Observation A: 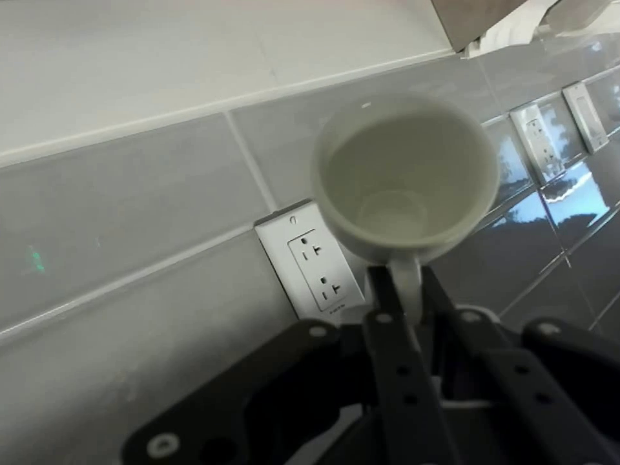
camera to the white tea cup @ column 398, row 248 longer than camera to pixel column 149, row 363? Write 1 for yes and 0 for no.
0

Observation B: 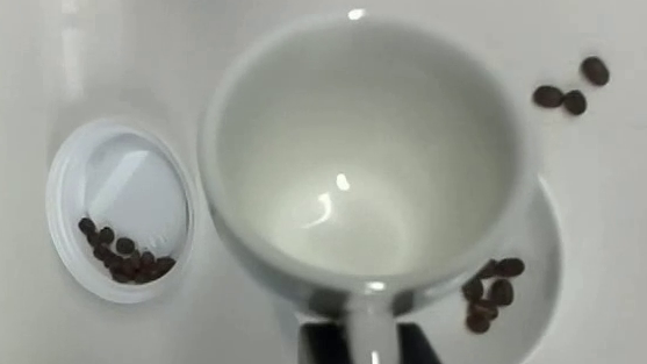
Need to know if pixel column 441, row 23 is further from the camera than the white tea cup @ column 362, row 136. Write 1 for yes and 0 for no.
1

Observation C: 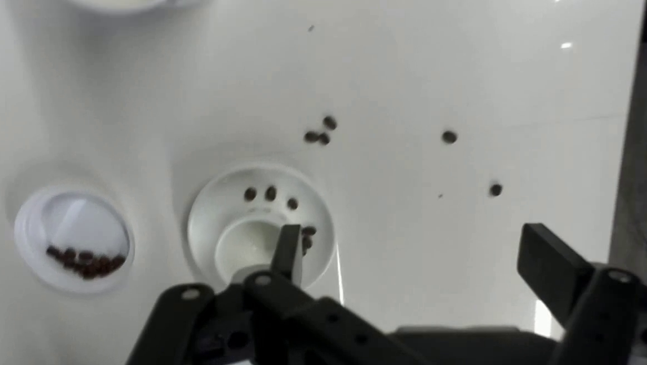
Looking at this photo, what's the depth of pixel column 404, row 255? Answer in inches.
Around 14.2 inches.

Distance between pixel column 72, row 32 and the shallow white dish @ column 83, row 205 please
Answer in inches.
Around 5.3 inches.

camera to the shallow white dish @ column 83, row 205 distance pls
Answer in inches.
Around 13.4 inches.

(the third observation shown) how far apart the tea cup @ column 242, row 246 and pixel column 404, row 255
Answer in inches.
Around 5.6 inches.

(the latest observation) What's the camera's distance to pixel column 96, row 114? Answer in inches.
Around 12.7 inches.

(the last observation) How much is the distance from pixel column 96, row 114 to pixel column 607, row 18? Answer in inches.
Around 15.6 inches.

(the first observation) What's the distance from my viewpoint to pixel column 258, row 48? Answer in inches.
Around 17.7 inches.

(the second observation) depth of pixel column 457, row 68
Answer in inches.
Around 6.8 inches.

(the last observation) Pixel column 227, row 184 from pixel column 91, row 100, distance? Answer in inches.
Around 4.7 inches.

